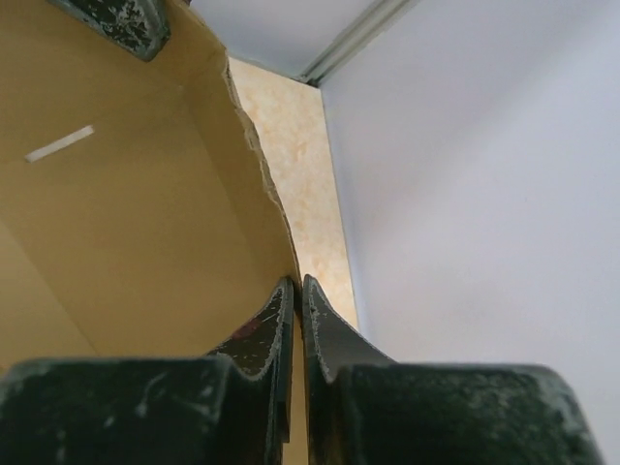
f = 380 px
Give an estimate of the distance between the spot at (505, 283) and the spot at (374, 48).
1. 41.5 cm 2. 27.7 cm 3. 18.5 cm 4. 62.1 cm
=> 1
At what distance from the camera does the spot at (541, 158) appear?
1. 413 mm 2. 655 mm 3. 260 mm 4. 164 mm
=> 1
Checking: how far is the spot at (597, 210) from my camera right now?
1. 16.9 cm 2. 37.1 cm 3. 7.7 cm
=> 2
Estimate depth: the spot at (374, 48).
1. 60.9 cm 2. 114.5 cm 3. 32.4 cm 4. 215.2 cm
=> 1
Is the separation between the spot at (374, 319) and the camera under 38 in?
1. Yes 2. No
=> 1
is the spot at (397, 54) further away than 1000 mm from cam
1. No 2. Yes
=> 1
